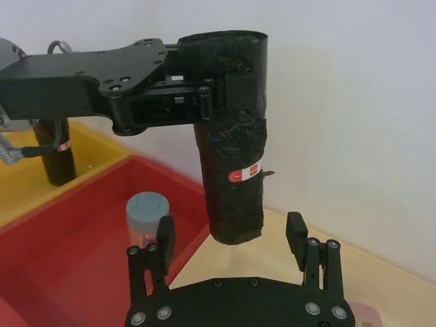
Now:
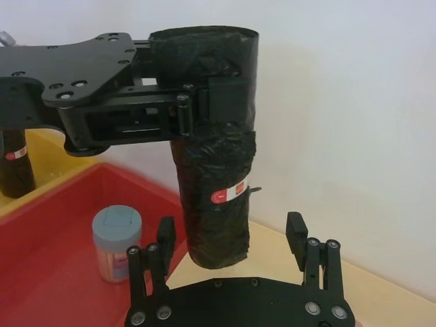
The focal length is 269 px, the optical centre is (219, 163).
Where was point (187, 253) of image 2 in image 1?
[208, 233]
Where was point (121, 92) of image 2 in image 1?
[156, 86]
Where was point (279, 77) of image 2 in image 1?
[294, 73]
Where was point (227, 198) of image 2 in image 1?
[243, 178]
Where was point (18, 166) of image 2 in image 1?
[62, 157]
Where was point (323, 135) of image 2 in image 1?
[336, 127]
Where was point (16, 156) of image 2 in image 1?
[62, 148]
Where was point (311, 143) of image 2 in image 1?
[325, 134]
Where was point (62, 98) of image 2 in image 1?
[113, 90]
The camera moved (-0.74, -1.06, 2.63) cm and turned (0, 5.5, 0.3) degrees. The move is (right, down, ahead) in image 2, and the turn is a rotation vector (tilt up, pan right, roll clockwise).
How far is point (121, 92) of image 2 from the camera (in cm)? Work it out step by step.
Match in image 1: (156, 86)
Lens distortion: small
With the camera's turn undone = (156, 86) rotated by (0, -5.5, -0.3) degrees = (128, 84)
Parallax in y = 84 - 92 = -8 px, too small to triangulate
Depth ≈ 11.9 cm
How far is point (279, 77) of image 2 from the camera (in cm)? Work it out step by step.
Match in image 1: (294, 73)
Lens distortion: small
With the camera's turn undone = (294, 73) rotated by (0, -5.5, -0.3) degrees = (266, 75)
Parallax in x = 266 - 279 = -13 px
Pixels from centre = 266 - 219 = 47 px
Depth = (focal length × move right - pixels from centre × move ahead) / parallax = (269 × (-0.74) - 47 × 2.63) / (-13) = (-199.06 - 123.61) / (-13) = -322.67 / (-13) = 24.8 cm
